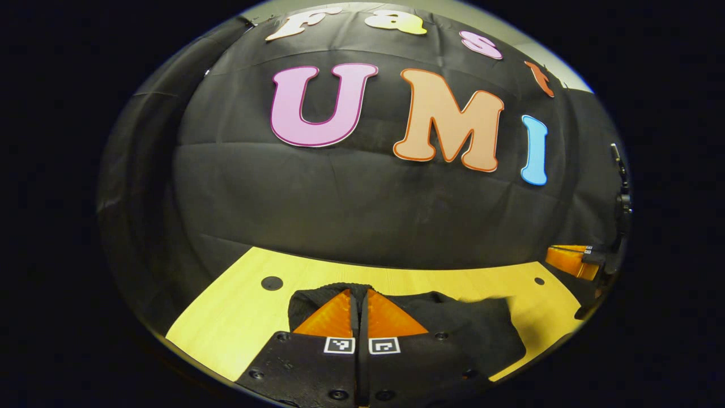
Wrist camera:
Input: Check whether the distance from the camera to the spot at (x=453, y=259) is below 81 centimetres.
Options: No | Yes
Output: Yes
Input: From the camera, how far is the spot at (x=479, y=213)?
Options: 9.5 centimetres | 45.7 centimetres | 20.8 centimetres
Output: 45.7 centimetres
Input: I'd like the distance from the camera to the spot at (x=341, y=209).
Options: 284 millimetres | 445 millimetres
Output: 445 millimetres
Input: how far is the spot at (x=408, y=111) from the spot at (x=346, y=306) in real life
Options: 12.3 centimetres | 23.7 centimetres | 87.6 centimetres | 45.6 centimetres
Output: 45.6 centimetres
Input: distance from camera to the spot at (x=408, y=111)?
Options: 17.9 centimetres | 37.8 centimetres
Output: 37.8 centimetres
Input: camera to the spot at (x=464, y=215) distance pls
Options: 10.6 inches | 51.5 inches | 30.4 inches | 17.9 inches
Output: 17.9 inches
